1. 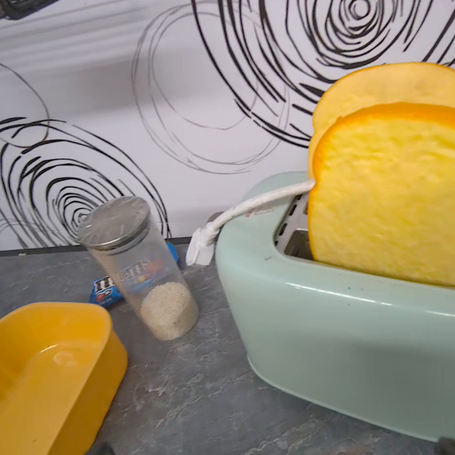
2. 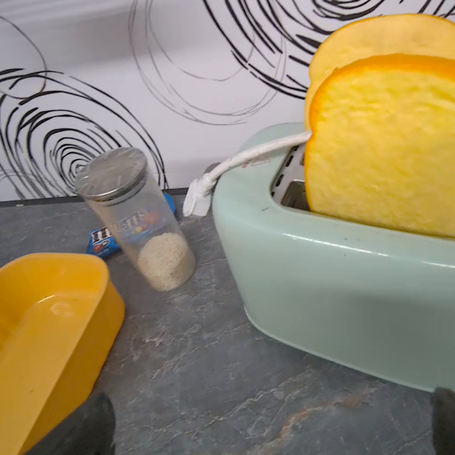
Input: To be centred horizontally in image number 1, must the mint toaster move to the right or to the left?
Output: left
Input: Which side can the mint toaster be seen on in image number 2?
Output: right
